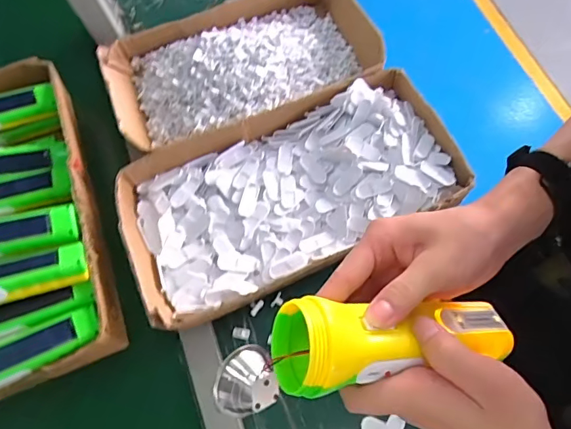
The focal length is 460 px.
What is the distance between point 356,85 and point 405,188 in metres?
0.164

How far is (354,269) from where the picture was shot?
0.293 metres

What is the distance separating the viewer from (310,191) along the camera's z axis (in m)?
0.632

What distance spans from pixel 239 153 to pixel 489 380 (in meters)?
0.478

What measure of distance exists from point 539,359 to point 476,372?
255 mm

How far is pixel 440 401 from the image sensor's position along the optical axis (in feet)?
0.843

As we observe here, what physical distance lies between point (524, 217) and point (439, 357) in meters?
0.115

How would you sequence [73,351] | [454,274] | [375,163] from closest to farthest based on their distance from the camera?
[454,274] → [73,351] → [375,163]

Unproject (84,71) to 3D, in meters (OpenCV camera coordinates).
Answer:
(-0.327, -0.238, 0.792)

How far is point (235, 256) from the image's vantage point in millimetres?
605

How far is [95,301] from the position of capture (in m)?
0.580

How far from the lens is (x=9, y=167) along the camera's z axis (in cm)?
65.9

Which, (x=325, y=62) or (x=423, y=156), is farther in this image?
(x=325, y=62)

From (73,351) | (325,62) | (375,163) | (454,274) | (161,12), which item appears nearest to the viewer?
(454,274)

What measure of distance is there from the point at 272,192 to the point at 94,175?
1.138 ft

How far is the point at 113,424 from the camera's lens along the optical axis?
795 mm

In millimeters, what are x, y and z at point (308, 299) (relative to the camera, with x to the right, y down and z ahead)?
(14, 47, 266)

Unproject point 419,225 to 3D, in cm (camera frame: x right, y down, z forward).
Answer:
(8.7, 0.6, 29.1)

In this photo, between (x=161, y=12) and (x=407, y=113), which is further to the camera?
(x=161, y=12)

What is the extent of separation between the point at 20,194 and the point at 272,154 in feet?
1.057

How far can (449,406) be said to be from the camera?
25.5cm

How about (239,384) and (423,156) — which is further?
(423,156)

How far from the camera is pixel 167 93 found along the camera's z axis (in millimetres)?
699
